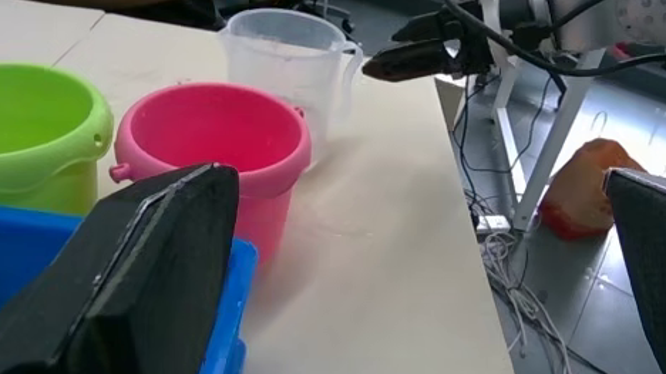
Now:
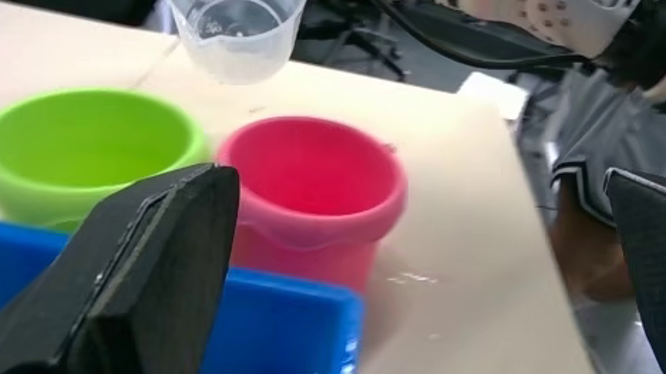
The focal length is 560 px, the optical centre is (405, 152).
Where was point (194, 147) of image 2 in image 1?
[96, 114]
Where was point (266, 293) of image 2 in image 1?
hidden
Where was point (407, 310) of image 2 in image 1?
[322, 265]
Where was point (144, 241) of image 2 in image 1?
on the gripper
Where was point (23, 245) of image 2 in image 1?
out of view
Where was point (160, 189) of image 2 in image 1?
on the gripper
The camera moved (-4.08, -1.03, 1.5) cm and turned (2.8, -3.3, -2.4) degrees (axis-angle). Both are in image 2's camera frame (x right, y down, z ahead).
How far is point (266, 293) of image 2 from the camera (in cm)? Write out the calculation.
In image 1: hidden, so can't triangulate
Depth ≈ 25.1 cm
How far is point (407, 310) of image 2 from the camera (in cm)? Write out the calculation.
In image 1: (322, 265)
Lens distortion: small
Without the rotation = (322, 265) rotated by (-2.8, 3.3, 2.4) degrees = (349, 290)
Disparity in x = 349 − 407 = -58 px
Pixels from centre = 349 − 405 = -56 px
Depth = (focal length × move right − pixels from centre × move ahead) ÷ disparity = (560 × (-4.08) − (-56) × 1.5) ÷ (-58) = (-2284.8 − (-84)) ÷ (-58) = -2200.8 ÷ (-58) = 37.9 cm
